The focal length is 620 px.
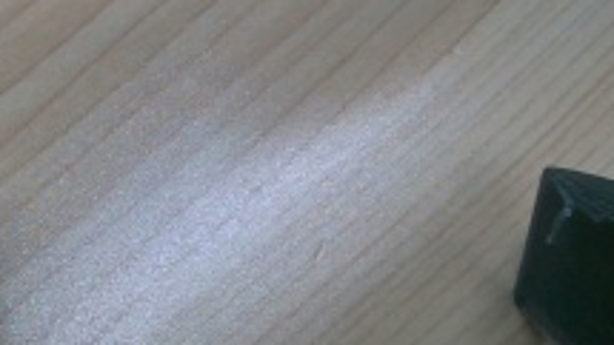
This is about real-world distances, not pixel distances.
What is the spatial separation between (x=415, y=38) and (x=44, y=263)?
8.1 centimetres

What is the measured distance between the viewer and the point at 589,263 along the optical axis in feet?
0.258

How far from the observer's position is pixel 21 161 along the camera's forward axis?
0.101m

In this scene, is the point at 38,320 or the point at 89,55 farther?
the point at 89,55

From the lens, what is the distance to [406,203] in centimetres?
11.0

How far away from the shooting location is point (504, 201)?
0.374 ft

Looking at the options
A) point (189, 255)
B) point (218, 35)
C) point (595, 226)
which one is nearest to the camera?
point (595, 226)

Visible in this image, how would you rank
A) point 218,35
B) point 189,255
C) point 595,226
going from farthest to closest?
point 218,35 > point 189,255 > point 595,226

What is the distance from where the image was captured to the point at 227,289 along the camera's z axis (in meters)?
0.098

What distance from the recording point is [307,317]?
0.098 meters

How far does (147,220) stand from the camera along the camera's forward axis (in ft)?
0.329

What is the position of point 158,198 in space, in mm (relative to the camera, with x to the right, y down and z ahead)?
(-25, 4, 102)

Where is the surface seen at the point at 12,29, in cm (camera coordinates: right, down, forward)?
(-5.6, -2.8, 11.2)

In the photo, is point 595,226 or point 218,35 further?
point 218,35

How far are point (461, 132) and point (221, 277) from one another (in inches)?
2.03

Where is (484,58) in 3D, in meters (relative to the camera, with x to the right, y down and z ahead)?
(0.033, -0.022, 0.127)

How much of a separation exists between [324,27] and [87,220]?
5.9 cm

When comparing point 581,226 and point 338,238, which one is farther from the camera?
point 338,238

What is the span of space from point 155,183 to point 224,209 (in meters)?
0.013

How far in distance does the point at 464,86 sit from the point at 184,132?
0.053 metres

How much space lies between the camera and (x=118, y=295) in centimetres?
9.4

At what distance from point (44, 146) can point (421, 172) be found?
0.066 meters

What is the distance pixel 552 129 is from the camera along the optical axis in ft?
0.402
